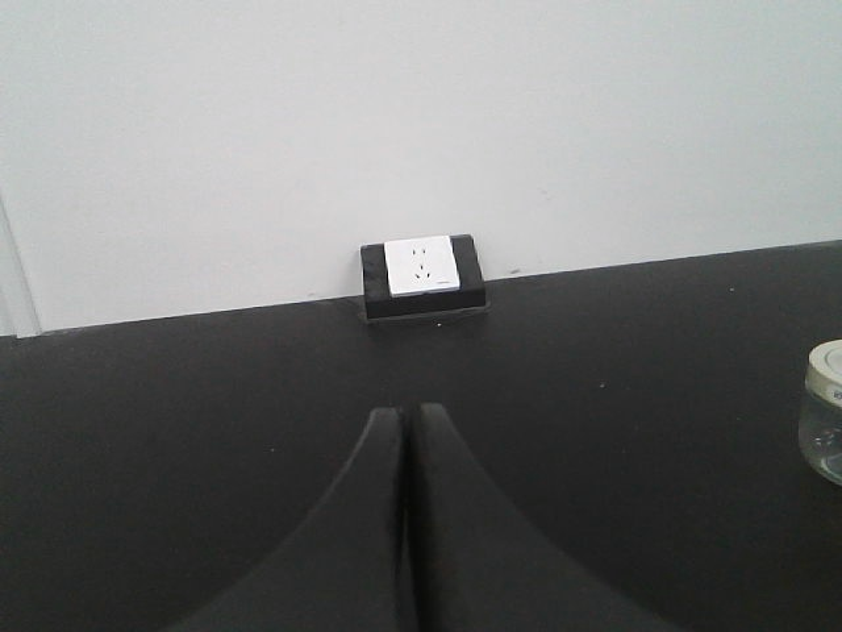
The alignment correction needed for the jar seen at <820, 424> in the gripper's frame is 10.5 inches right and 6.5 inches down.
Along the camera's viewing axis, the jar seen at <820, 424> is 16.6 inches out.
